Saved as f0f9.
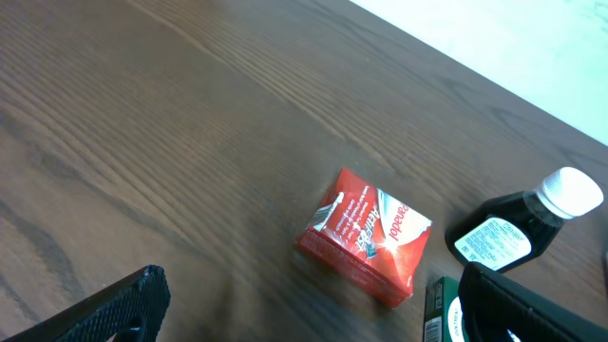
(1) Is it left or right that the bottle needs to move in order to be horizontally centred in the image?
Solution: Left.
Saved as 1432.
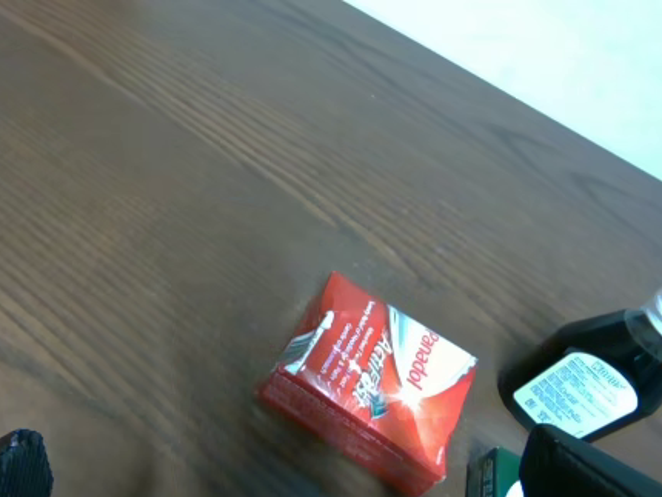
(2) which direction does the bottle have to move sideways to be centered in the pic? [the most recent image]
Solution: Left.
